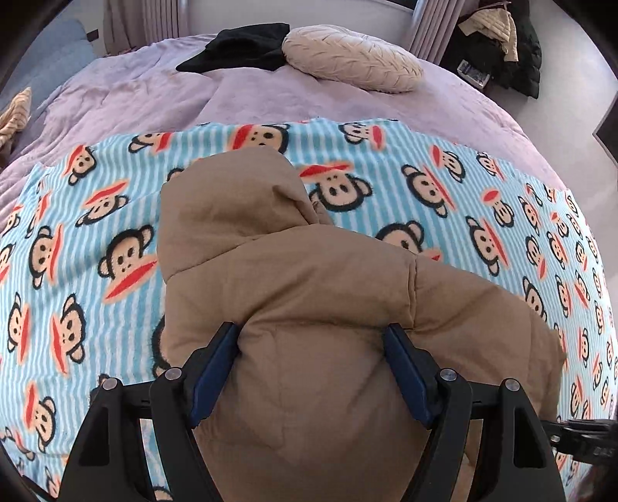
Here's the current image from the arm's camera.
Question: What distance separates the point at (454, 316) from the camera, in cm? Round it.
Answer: Around 10 centimetres.

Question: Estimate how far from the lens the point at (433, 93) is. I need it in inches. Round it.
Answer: 19 inches.

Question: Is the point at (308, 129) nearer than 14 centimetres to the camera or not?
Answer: no

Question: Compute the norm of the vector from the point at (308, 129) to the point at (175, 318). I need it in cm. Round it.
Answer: Best guess: 27 centimetres.

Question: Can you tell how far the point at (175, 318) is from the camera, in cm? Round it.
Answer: 11 centimetres from the camera.

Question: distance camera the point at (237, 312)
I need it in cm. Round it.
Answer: Looks like 10 centimetres.

